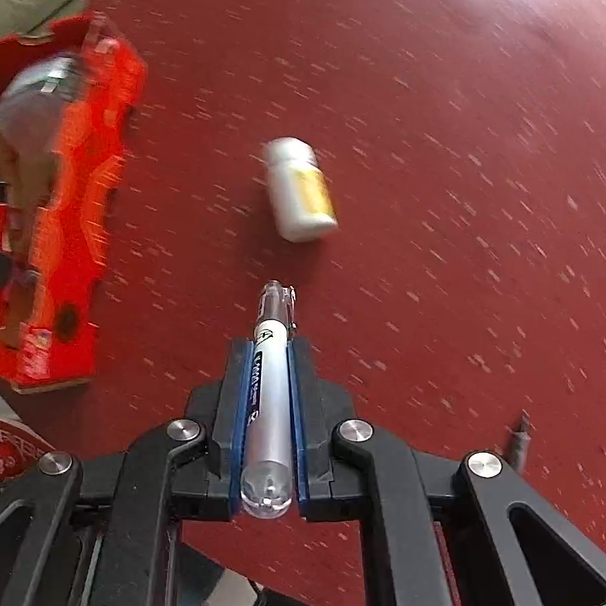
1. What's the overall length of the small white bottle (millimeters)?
71 mm
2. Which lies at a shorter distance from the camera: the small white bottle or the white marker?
The white marker
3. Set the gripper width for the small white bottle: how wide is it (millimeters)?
37 mm
